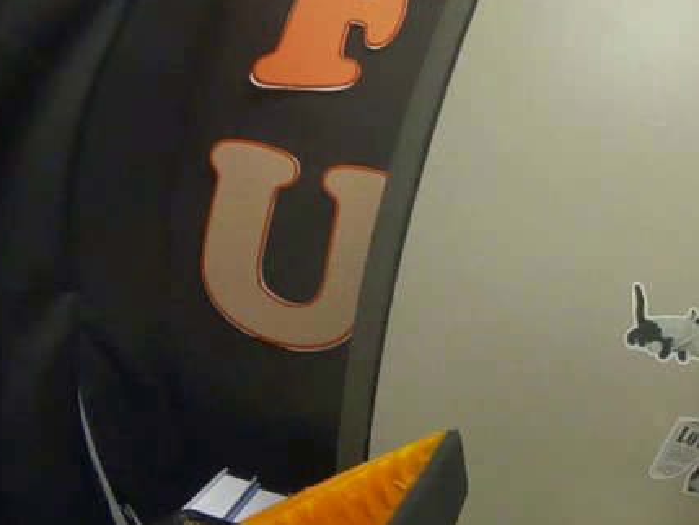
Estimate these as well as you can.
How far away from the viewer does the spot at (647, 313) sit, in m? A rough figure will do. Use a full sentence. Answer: The distance between the lens and the spot at (647, 313) is 0.26 m.
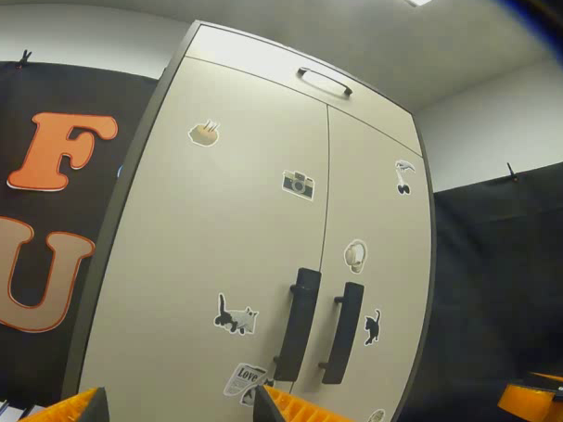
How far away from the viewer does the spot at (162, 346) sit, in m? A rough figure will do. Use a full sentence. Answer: The distance between the lens and the spot at (162, 346) is 0.27 m.
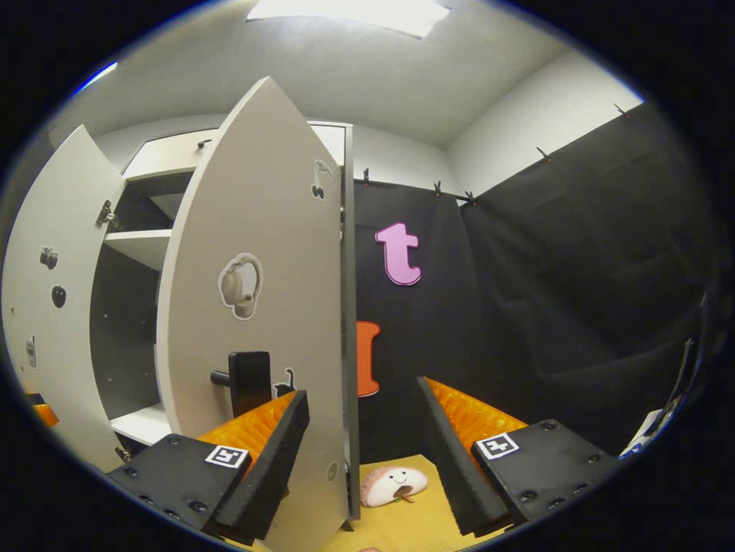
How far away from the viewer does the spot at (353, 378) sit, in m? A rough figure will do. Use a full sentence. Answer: The distance between the lens and the spot at (353, 378) is 0.35 m.
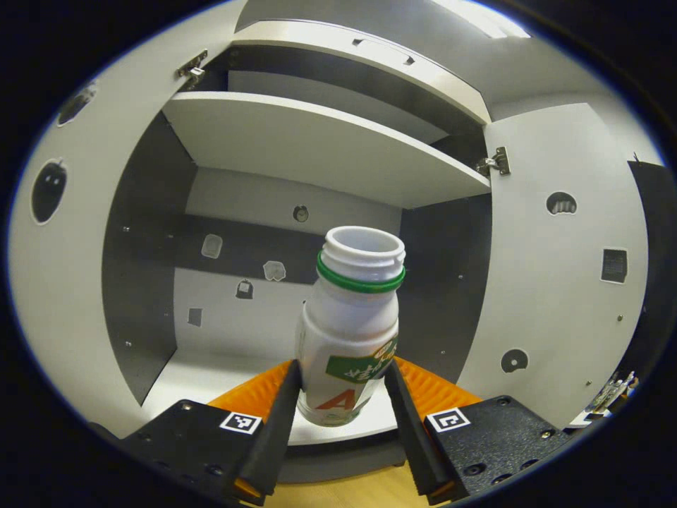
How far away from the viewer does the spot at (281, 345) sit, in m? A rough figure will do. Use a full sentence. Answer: The distance between the lens and the spot at (281, 345) is 0.44 m.
